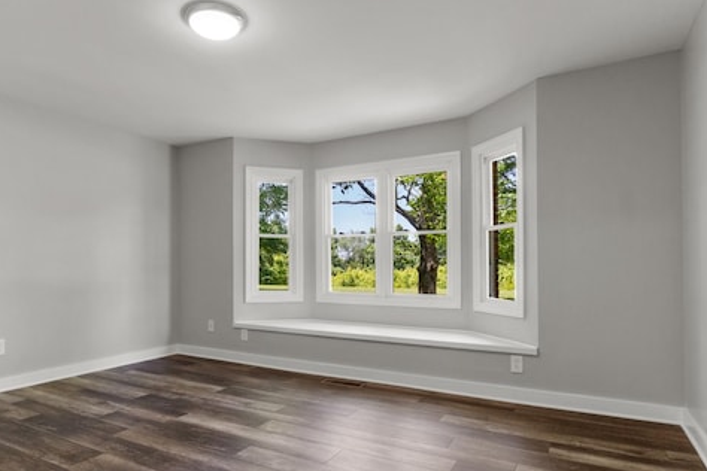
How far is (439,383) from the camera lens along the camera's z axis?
3.88 metres

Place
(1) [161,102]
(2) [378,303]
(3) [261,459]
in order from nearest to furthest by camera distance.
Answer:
(3) [261,459]
(1) [161,102]
(2) [378,303]

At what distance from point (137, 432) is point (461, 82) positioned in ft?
11.1

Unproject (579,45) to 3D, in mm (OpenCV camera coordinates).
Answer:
(1420, -1194, 3140)

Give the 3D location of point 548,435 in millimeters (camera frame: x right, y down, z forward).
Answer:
(1193, 1244, 2871)

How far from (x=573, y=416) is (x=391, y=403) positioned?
125 cm

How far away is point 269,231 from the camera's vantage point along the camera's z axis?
527 centimetres

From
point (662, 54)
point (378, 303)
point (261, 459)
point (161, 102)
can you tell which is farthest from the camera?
point (378, 303)

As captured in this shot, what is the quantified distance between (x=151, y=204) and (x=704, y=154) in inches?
187

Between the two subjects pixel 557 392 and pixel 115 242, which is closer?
pixel 557 392

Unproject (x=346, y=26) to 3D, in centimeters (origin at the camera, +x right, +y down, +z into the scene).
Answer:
(-5, -123, 283)

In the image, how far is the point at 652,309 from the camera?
10.5ft

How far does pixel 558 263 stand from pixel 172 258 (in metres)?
4.02

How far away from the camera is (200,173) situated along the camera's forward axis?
5.25 m

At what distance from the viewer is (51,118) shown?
13.3 ft

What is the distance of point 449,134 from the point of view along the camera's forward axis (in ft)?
15.2

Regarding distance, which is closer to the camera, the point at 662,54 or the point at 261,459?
the point at 261,459

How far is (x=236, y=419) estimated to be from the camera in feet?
9.99

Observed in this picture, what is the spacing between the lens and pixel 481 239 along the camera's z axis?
4346mm

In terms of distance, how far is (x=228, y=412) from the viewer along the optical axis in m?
3.20

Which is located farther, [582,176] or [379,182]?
[379,182]

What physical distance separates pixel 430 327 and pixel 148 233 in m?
3.19

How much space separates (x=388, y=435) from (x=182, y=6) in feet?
9.06
